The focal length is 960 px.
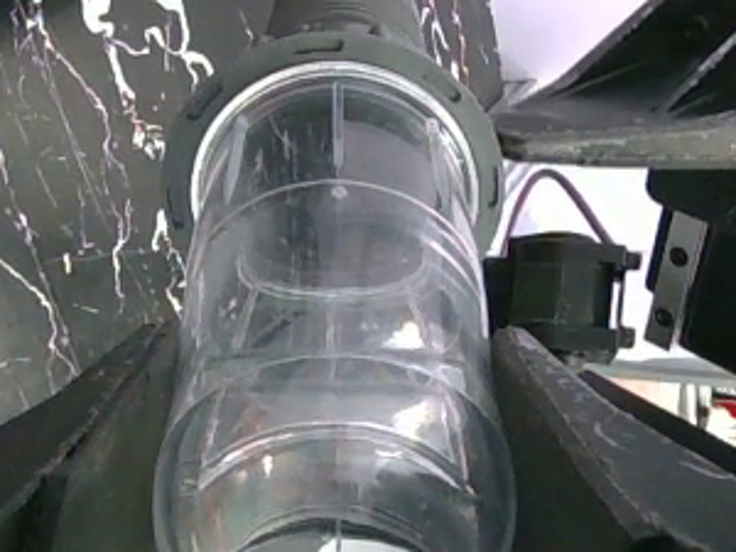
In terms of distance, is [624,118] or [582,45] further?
[582,45]

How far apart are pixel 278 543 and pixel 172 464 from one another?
1.8 centimetres

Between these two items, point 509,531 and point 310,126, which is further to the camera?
point 310,126

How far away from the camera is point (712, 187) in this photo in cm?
24.5

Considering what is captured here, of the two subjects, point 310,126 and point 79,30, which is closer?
point 310,126

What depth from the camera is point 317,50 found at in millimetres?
180

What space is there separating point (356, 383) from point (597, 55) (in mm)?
126

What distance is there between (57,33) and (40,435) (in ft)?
1.06

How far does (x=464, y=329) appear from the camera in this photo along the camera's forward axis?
134 mm

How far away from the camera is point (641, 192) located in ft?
2.96

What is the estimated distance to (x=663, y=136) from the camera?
187 mm

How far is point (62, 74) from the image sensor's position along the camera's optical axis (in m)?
0.39

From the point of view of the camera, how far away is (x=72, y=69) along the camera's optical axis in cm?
39.2

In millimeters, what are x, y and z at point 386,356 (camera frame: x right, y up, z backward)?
(2, -10, -121)

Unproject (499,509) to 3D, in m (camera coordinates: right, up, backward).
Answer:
(0.016, -0.027, -0.115)

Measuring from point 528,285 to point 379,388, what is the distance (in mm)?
477

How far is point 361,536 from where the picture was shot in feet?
0.35
